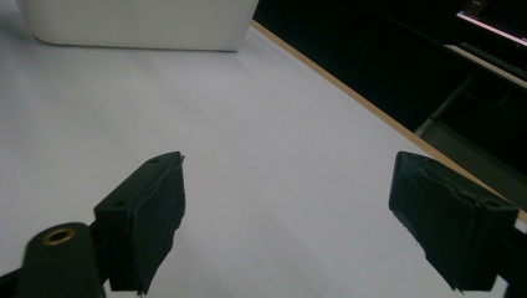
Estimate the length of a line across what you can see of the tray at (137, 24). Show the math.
Actual span ~ 26.0 cm
Edges: (26, 26), (249, 26)
Span in pixels = 249 - 26 = 223 px
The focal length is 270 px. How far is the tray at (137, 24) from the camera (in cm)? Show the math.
Depth = focal length * actual span / span in pixels = 270 * 26.0 / 223 = 31.5 cm
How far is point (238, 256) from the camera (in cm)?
17.6
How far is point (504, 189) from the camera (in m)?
1.394
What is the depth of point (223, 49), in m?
0.408
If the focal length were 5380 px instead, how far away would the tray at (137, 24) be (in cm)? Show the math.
Depth = focal length * actual span / span in pixels = 5380 * 26.0 / 223 = 627.3 cm
